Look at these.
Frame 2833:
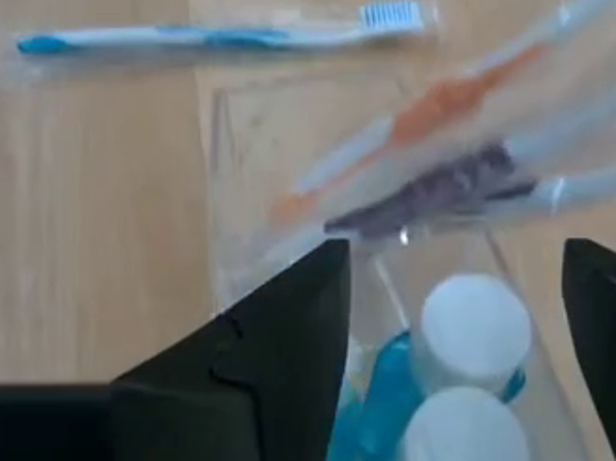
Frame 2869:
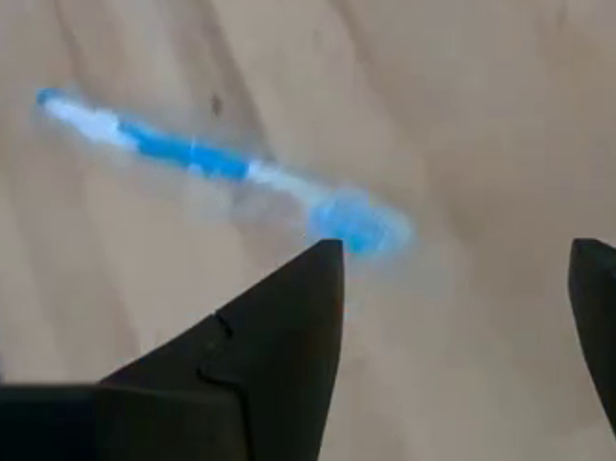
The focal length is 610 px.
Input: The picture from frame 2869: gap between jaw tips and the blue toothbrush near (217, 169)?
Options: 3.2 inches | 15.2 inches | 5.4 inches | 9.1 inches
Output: 5.4 inches
